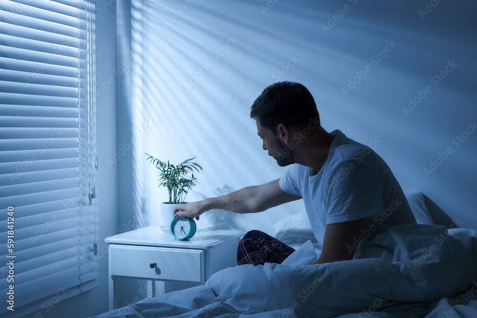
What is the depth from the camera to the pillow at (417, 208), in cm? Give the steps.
Edges: (413, 192), (425, 224)
True size parallel to the image plane ~ 15.3 cm
Size in the image = sqrt((425 - 413)**2 + (224 - 192)**2) = 34 px
Focal length ~ 370 px
Distance from the camera = focal length * true size / size in the image = 370 * 15.3 / 34 = 166.5 cm
